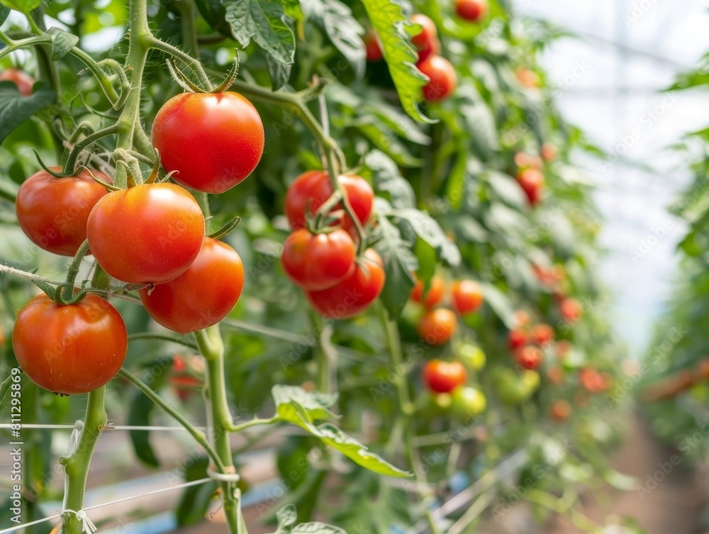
Is it the ripe tomato cluster at (137,242) or the green leaf at (395,267) that's closer to the camera? Tell me briefly.
The ripe tomato cluster.
Give me the depth of the red tomato at (146,232). Report lengths in cm. Tell me briefly.
53.4 cm from the camera.
does the surface at (31,395) exceed 58 cm in distance from the camera
Reply YES or NO.
YES
Estimate the distance from the camera to the surface at (427,261). Report lengths in cm. Tell me briefly.
Approximately 96.1 cm.
The surface at (314,181): less than 30 cm from camera? Reply YES or NO.
NO
Length of the straight line joining the ripe tomato cluster at (137,242) and the green leaf at (395,267) (cm)? Tell me briefly.
About 34.2 cm.
